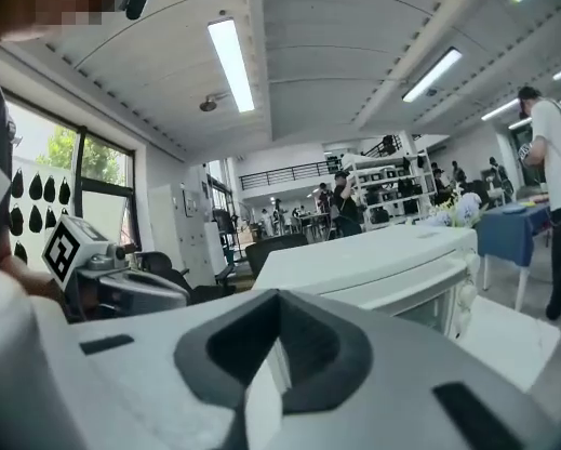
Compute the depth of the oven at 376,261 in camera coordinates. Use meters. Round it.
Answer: approximately 0.22 meters
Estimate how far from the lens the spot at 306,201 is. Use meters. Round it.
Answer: approximately 3.98 meters
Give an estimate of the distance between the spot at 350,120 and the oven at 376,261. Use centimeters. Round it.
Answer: approximately 377 centimeters
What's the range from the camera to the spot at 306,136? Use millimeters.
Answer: approximately 3050 millimeters
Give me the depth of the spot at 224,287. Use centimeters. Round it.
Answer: approximately 140 centimeters
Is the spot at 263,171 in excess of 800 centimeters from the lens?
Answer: no
